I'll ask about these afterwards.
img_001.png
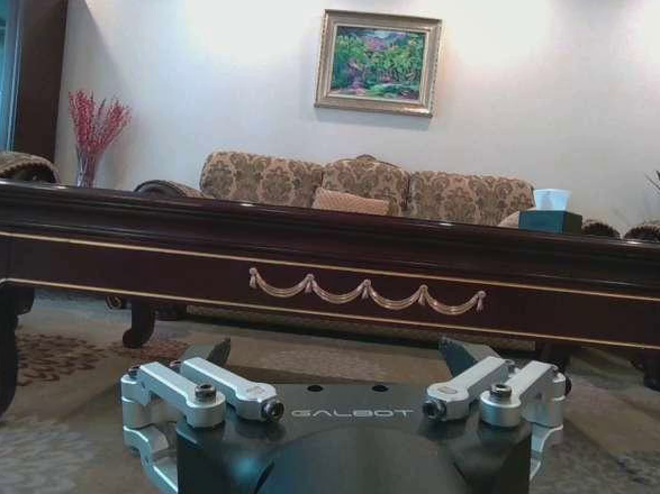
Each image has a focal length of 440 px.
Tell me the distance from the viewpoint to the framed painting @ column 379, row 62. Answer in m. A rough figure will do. Approximately 2.98 m.
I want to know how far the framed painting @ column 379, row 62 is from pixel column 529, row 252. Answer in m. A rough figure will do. Roughly 2.49 m in a straight line.
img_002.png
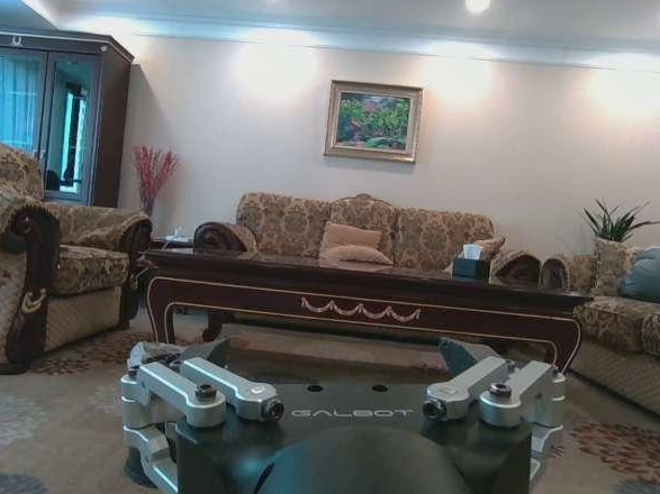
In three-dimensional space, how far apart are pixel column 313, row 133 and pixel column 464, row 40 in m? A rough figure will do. Estimated: 1.53 m.
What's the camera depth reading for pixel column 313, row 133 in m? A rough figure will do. Pixel column 313, row 133 sits about 3.84 m away.
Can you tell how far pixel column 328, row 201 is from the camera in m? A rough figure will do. Somewhere near 3.84 m.
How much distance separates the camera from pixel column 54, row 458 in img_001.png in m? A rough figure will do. I'd estimate 0.80 m.
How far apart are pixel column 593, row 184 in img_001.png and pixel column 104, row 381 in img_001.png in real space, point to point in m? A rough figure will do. About 3.06 m apart.
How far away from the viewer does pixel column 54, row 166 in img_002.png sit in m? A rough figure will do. About 3.55 m.
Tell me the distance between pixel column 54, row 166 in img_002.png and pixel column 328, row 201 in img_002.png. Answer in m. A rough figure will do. My estimate is 2.31 m.
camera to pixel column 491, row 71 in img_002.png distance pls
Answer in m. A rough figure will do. That's 3.81 m.
